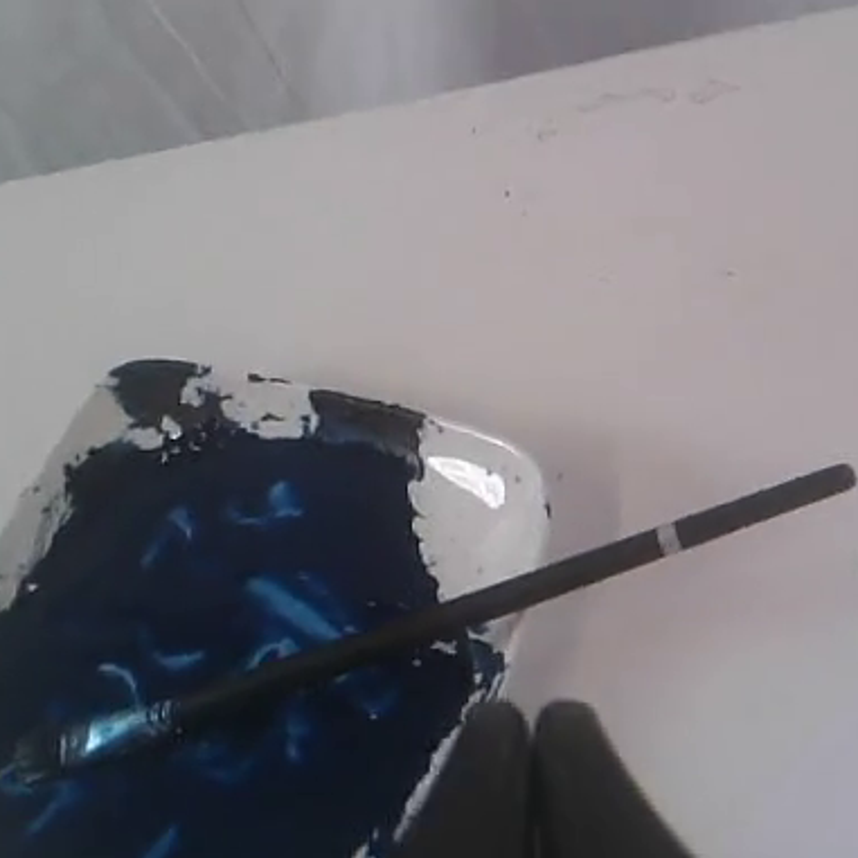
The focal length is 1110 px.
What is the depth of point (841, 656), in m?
0.341
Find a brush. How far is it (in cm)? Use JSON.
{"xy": [469, 611], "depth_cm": 36.1}
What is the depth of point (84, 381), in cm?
52.0
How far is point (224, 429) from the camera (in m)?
0.450
